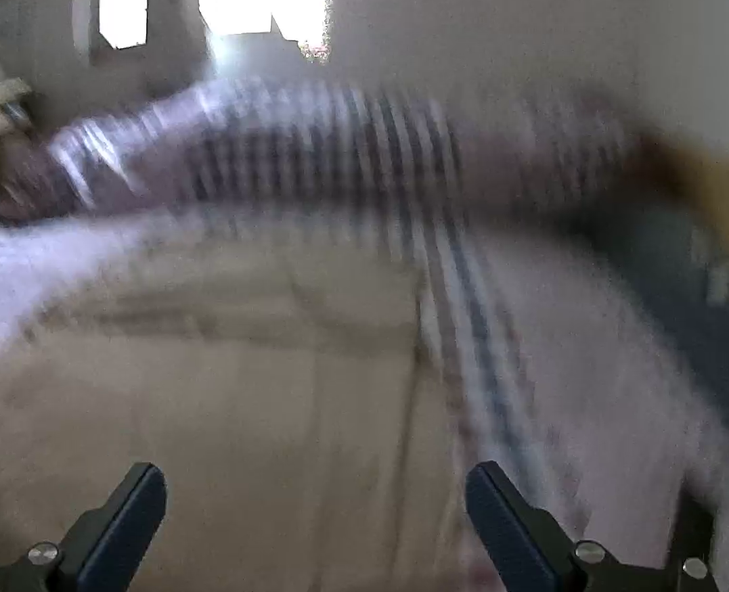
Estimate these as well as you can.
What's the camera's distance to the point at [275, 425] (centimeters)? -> Its depth is about 37 centimeters.
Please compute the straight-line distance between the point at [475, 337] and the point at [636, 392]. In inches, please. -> I'd say 10 inches.
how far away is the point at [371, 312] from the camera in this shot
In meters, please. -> 0.57 meters from the camera.
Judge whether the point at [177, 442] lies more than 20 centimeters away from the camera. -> yes
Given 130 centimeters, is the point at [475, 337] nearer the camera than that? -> yes
